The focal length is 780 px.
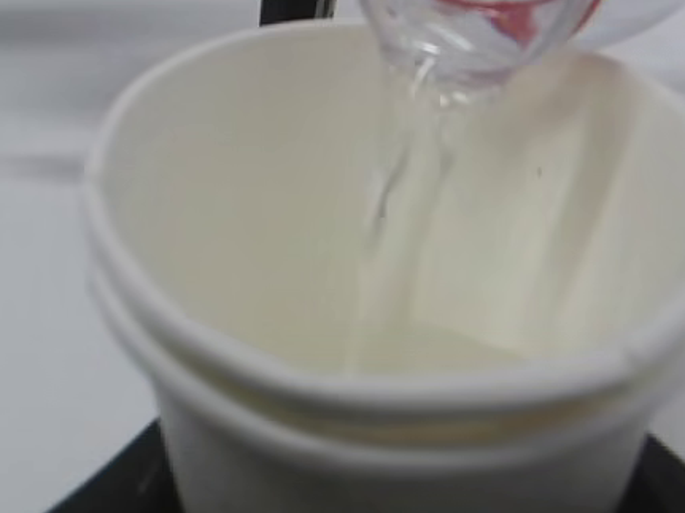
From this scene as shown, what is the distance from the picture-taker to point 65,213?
0.25 meters

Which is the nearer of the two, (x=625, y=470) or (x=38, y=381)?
(x=625, y=470)

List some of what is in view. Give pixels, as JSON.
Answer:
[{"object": "cup", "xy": [407, 391]}]

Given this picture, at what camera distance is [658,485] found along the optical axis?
85 mm

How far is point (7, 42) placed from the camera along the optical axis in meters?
0.37

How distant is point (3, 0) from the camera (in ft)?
1.38

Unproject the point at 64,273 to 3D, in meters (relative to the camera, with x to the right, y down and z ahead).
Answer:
(-0.077, 0.005, 0.222)

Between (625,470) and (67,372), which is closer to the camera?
(625,470)

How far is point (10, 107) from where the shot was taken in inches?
12.31

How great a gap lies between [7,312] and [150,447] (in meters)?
0.13

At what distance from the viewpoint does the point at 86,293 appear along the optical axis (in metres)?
0.21

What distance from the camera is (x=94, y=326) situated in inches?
7.99

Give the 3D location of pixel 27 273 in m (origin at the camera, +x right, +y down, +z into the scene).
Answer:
(-0.086, 0.005, 0.222)

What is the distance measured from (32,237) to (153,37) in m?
0.18

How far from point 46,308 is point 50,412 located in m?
0.04

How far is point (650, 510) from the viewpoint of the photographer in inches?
3.17

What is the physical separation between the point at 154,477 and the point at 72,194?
0.610 feet
